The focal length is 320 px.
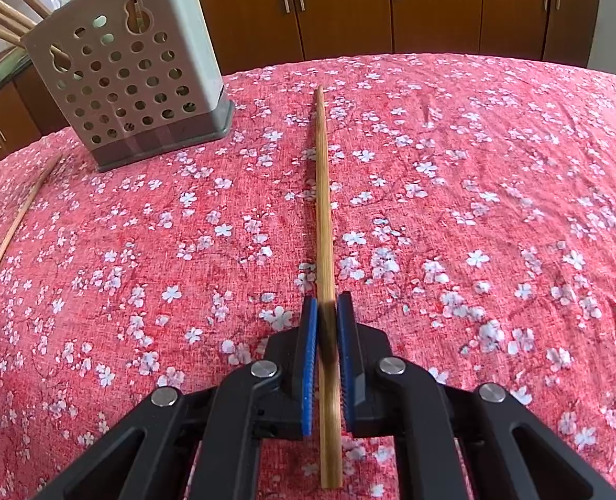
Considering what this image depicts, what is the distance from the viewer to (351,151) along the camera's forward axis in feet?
0.614

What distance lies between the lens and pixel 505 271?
0.123m

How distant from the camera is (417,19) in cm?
98.2

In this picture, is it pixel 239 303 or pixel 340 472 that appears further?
pixel 239 303

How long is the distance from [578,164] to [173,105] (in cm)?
28.0

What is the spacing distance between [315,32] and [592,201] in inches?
48.34

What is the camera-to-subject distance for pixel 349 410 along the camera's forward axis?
0.071 meters

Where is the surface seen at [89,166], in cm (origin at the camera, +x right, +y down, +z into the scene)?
(-20.4, -7.2, 24.3)

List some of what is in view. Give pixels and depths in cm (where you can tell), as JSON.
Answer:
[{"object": "holder", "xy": [129, 73], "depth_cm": 16.7}, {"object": "darker chopstick", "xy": [322, 198], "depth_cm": 15.9}, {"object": "pale stick", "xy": [8, 240]}]

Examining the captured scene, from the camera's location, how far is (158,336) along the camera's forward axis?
13.4cm

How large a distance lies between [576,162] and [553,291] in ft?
0.365

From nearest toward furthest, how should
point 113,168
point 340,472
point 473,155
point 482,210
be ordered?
point 340,472 → point 482,210 → point 473,155 → point 113,168

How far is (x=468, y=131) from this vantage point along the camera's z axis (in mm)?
185

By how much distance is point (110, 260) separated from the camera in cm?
16.6

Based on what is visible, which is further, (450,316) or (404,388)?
(450,316)

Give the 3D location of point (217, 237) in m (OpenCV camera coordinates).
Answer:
(-0.047, -0.006, 0.163)

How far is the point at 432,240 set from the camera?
14.0 centimetres

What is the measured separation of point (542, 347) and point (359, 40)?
1.306m
